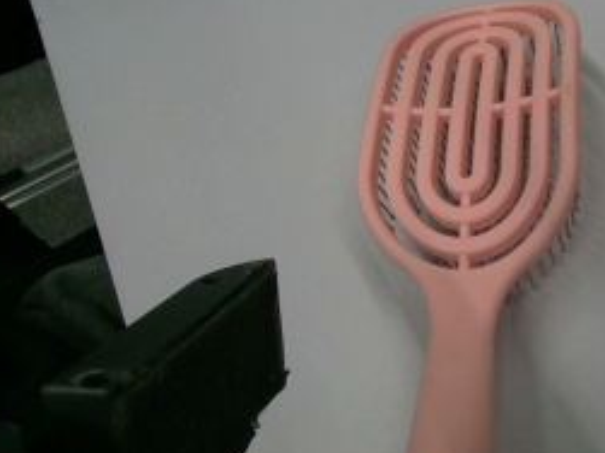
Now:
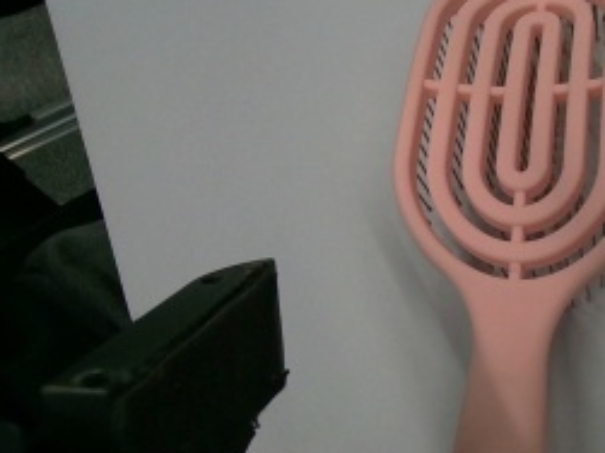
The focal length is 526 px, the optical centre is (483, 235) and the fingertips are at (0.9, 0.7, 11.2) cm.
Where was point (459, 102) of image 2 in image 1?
[412, 122]
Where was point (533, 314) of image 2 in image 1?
[480, 298]
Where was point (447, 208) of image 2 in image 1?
[404, 212]
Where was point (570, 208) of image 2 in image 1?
[509, 205]
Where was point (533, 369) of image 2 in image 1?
[482, 348]
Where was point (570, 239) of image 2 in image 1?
[509, 231]
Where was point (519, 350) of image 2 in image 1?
[469, 331]
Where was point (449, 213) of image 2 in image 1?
[406, 216]
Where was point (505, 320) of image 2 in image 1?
[456, 304]
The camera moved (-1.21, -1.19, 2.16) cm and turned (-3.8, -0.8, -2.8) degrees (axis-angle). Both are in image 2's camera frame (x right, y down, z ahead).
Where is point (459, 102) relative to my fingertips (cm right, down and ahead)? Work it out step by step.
Same point in image 1: (412, 122)
Lens distortion: small
Corrected for the turn = (412, 122) rotated by (3.8, 0.8, 2.8) degrees = (425, 82)
Shift in x = 425 - 459 = -34 px
Pixels from centre = 425 - 483 = -58 px
Depth = (focal length * move right - pixels from centre * move ahead) / shift = (526 * (-1.21) - (-58) * 2.16) / (-34) = (-636.46 - (-125.28)) / (-34) = -511.18 / (-34) = 15.0 cm
Right of the camera = (x - centre x) * depth / focal length = (459 - 483) * 15.0 / 526 = -0.7 cm
Down from the camera = (y - centre y) * depth / focal length = (102 - 235) * 15.0 / 526 = -3.8 cm
From the fingertips = (right, down, depth) - fingertips = (-0.7, -3.8, 15.0) - (0.9, 0.7, 11.2) = (-1.6, -4.5, 3.8) cm
Would the fingertips close on that exact spot? no
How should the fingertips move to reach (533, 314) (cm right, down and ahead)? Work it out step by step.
Same point in image 1: (480, 298)
Lens distortion: small
Corrected for the turn = (480, 298) rotated by (3.8, 0.8, 2.8) degrees = (485, 263)
Shift in y = 263 - 314 = -51 px
Pixels from centre = 263 - 235 = 28 px
Depth = (focal length * move down - pixels from centre * move ahead) / shift = (526 * (-1.19) - 28 * 2.16) / (-51) = (-625.94 - 60.48) / (-51) = -686.42 / (-51) = 13.5 cm
Right of the camera = (x - centre x) * depth / focal length = (533 - 483) * 13.5 / 526 = 1.3 cm
Down from the camera = (y - centre y) * depth / focal length = (314 - 235) * 13.5 / 526 = 2.0 cm
From the fingertips = (right, down, depth) - fingertips = (1.3, 2.0, 13.5) - (0.9, 0.7, 11.2) = (0.4, 1.3, 2.3) cm
Would the fingertips close on that exact spot? no
